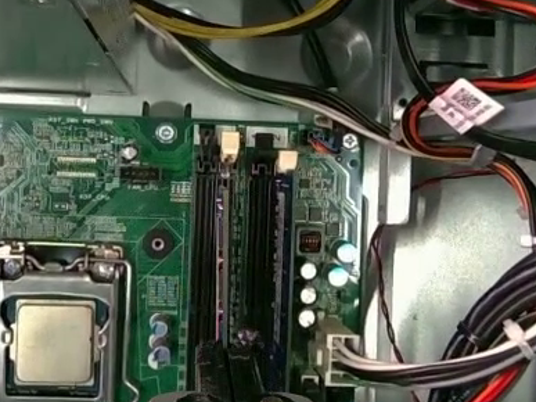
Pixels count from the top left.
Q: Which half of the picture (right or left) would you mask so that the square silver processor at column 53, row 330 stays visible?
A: right
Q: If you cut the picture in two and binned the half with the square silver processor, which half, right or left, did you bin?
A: left
